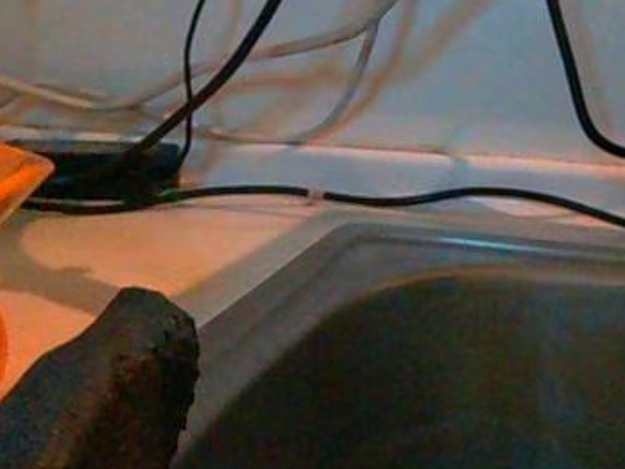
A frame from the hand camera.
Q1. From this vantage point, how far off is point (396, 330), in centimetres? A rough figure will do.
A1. 37 centimetres

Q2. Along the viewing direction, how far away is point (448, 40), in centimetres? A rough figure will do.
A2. 44 centimetres

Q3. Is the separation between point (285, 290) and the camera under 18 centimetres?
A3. No

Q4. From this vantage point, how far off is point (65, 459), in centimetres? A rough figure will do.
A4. 7 centimetres

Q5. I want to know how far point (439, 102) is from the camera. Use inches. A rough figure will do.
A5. 18 inches

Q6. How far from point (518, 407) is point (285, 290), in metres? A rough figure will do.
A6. 0.15 metres

